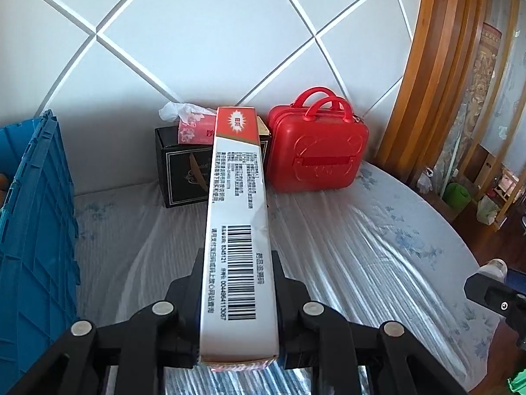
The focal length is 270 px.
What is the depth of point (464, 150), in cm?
118.9
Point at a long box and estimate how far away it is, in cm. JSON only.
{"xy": [239, 306], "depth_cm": 7.6}
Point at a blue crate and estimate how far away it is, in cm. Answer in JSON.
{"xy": [33, 279], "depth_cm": 22.3}
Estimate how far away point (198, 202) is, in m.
0.72
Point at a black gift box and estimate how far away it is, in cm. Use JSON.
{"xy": [183, 164], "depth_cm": 62.5}
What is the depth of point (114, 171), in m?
0.71
